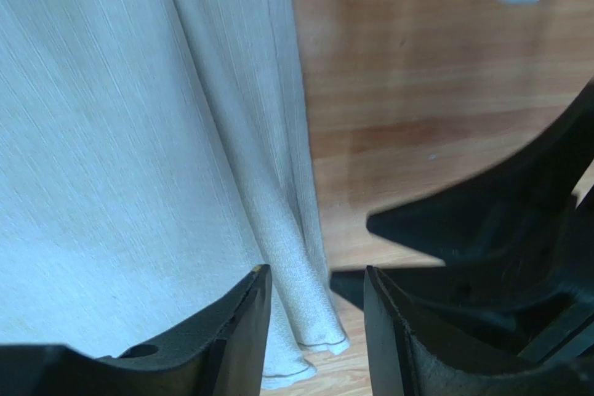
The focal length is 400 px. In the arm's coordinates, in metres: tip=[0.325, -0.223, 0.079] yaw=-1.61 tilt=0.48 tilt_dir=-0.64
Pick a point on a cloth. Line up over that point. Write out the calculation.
Cloth: at (118, 179)
Spot straight below the gripper: (279, 199)
Gap right in the picture ≈ -0.075 m
Gap up in the picture ≈ 0.020 m
Picture right, in the arm's axes = (cos(yaw), sin(yaw)) = (cos(-1.61), sin(-1.61)) = (-0.039, -0.999)
Picture up, in the arm's axes = (-sin(yaw), cos(yaw)) = (0.999, -0.039)
Move = gap right · picture right + gap up · picture up = -0.075 · (-0.039, -0.999) + 0.020 · (0.999, -0.039) = (0.023, 0.074) m
Target = tip + move = (0.325, -0.223) + (0.023, 0.074) = (0.348, -0.149) m
Length of the move = √(0.023² + 0.074²) = 0.077 m
Lined up before moving (within 0.02 m)? 0.077 ≥ 0.02, so no
